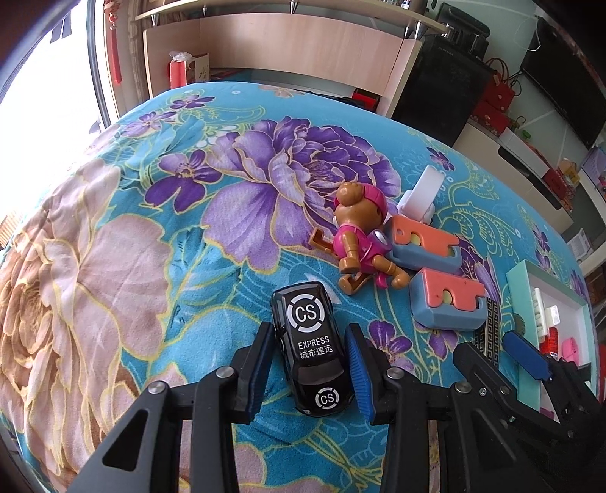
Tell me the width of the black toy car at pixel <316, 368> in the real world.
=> 2.8 cm
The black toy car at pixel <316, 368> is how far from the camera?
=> 9.8 cm
